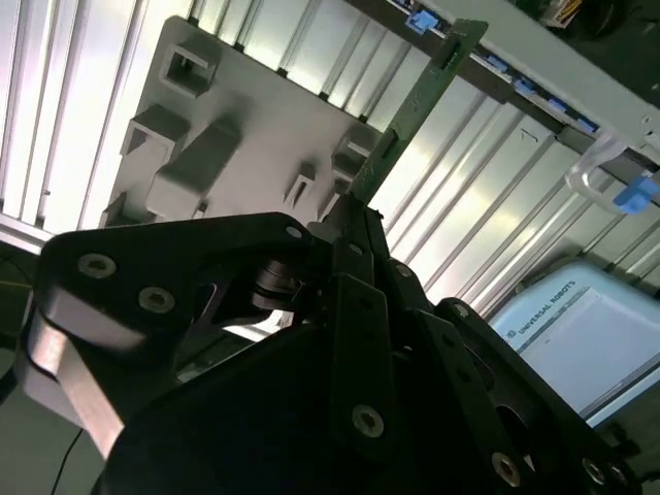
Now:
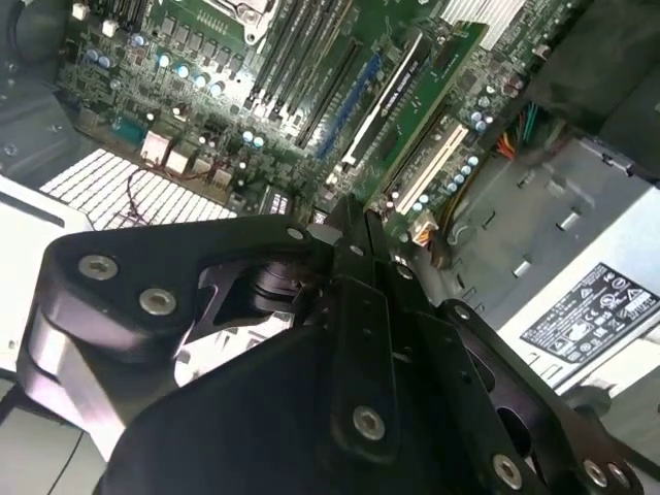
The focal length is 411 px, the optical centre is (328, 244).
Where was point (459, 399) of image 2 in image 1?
on the gripper
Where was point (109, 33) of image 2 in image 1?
out of view
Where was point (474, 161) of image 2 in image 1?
out of view
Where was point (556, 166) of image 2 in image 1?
out of view
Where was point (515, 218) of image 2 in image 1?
out of view
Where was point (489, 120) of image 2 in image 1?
out of view
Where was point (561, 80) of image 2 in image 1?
out of view
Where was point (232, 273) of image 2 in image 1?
on the gripper
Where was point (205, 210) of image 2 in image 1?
out of view
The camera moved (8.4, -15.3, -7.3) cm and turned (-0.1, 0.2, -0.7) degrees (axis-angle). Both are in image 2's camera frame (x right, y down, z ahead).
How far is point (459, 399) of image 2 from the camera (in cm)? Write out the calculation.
Same point in image 1: it moves with the camera, so can't triangulate
Depth ≈ 7.8 cm
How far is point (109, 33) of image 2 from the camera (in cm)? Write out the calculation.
Same point in image 1: out of view, so can't triangulate
Depth ≈ 27.7 cm
